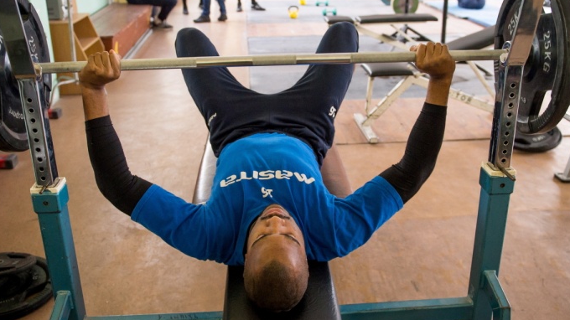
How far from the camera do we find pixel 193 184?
9.44ft

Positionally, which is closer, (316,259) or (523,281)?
(316,259)

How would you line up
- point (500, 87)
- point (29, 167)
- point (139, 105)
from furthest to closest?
point (139, 105)
point (29, 167)
point (500, 87)

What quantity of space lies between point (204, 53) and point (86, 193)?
1.05 metres

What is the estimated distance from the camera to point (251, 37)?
20.5 feet

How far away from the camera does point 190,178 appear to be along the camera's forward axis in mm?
2943

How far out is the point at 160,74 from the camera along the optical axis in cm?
511

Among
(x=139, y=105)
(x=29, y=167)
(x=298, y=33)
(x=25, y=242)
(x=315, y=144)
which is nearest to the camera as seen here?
(x=315, y=144)

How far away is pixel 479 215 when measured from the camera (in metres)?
1.45

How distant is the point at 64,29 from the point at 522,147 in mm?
3260

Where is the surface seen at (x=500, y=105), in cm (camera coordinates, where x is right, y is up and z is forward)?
(52, 13, 136)

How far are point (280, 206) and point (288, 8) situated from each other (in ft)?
22.4

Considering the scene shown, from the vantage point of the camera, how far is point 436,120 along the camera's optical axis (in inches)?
56.0

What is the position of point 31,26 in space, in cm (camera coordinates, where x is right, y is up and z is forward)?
(-63, 33, 141)

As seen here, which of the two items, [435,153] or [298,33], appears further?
[298,33]

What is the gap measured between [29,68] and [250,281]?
0.67 meters

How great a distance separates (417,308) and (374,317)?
4.6 inches

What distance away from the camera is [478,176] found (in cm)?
292

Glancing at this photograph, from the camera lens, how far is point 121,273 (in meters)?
2.16

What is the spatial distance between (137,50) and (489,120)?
3.64 m

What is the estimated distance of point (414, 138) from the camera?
1451mm

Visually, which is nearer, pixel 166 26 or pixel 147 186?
pixel 147 186

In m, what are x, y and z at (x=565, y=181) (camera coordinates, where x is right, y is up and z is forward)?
(1.42, -0.11, 2.86)
